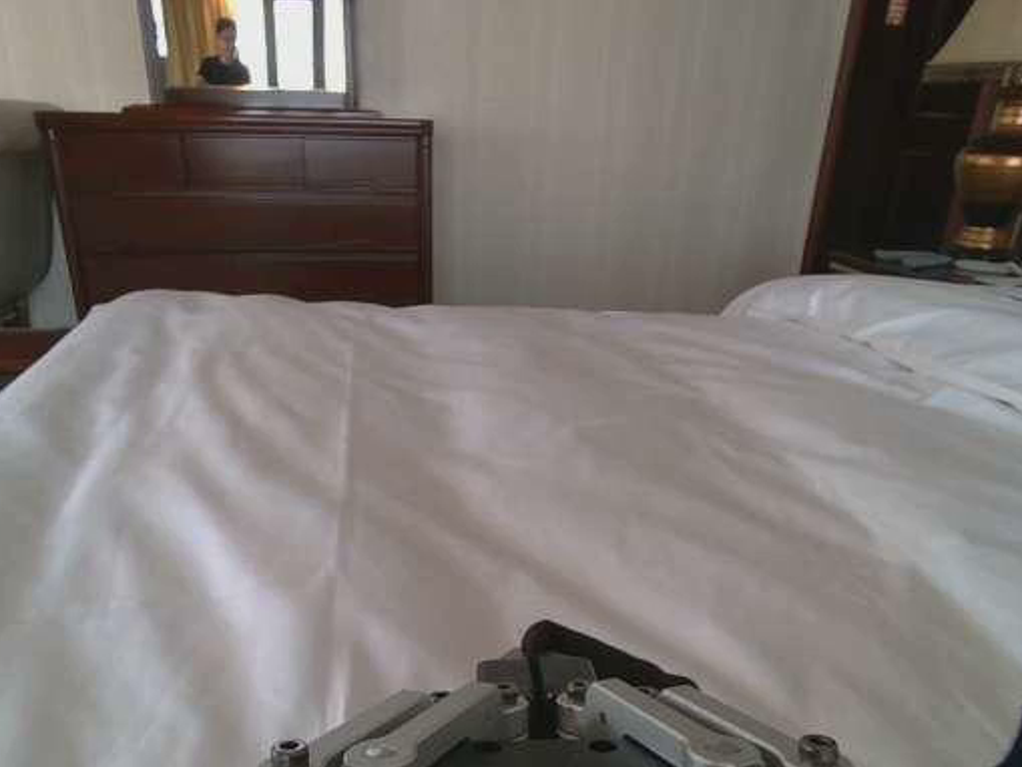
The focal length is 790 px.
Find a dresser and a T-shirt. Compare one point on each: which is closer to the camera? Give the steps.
Dresser: pixel (181, 197), depth: about 244.5 cm
T-shirt: pixel (221, 73), depth: about 271.7 cm
Comparison: 244.5 < 271.7
Answer: dresser
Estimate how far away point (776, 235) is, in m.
3.228
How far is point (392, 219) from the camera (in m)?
2.555
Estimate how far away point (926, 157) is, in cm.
292.0
